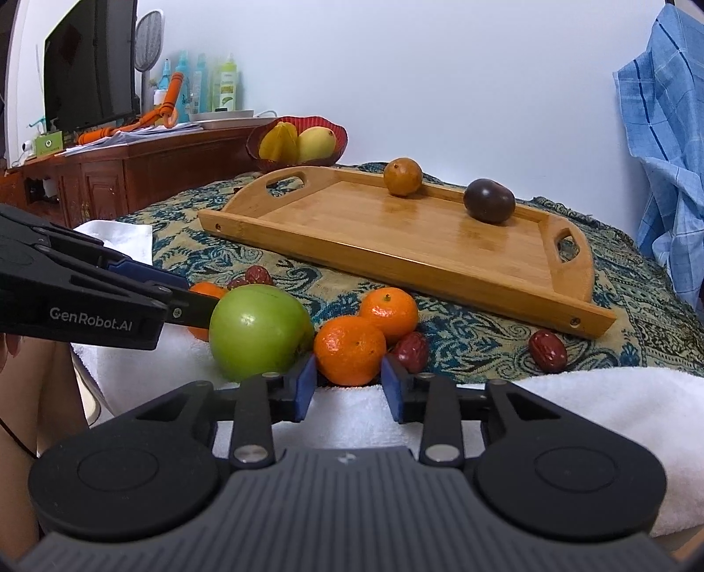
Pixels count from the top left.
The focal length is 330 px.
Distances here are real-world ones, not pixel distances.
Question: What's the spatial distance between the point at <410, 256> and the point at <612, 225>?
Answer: That's roughly 744 millimeters.

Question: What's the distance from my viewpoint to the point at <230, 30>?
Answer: Depth: 796 millimeters.

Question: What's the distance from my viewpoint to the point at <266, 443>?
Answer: Maybe 61 millimeters.

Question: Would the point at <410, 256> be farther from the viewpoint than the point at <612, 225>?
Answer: no

